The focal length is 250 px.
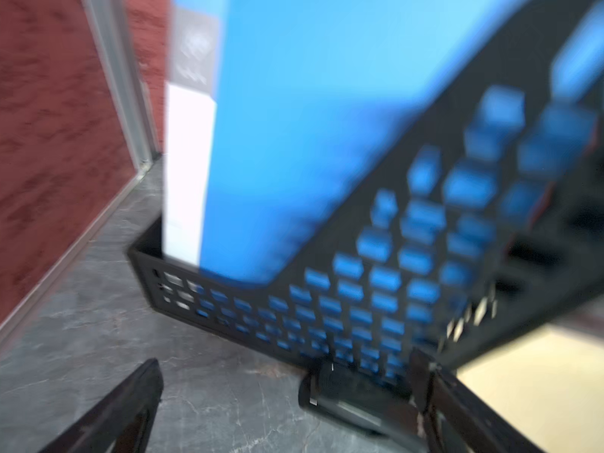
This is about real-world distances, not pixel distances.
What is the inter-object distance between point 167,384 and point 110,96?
373 mm

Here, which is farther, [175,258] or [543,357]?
[543,357]

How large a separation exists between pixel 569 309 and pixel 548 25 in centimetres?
11.0

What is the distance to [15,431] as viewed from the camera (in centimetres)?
17.8

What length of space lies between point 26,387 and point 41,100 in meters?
0.269

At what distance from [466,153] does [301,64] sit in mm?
100

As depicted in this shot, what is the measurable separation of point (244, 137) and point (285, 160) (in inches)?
1.24

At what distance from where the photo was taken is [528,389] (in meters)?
0.274

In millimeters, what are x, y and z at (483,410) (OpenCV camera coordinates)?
(48, 46, 71)

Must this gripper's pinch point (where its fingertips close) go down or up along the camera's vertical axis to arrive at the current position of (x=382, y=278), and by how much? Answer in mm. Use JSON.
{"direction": "up", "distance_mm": 24}

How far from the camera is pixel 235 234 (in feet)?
0.645

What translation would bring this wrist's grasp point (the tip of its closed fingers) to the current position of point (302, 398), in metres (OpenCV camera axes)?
(0.005, 0.093, 0.131)

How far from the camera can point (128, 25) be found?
335 mm

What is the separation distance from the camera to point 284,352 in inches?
9.18

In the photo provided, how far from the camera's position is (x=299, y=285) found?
16.4 centimetres

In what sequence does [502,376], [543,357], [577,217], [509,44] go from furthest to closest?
[543,357]
[502,376]
[577,217]
[509,44]

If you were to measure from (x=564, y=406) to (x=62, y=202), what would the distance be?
1.982 feet

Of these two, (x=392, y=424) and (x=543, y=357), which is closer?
(x=392, y=424)

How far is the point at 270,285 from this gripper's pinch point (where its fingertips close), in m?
0.081

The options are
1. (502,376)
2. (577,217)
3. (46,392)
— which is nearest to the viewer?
(577,217)

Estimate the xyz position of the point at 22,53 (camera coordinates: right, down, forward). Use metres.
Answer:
(-0.279, -0.162, 0.238)

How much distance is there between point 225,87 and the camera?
158mm

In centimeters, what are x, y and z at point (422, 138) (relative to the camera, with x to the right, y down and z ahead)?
(4.1, -2.8, 9.0)

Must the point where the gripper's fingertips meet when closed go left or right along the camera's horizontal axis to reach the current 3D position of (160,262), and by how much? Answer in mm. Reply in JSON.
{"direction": "left", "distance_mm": 107}

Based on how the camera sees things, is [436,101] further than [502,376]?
No

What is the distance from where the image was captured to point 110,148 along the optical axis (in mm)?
373

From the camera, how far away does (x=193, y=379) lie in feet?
0.731
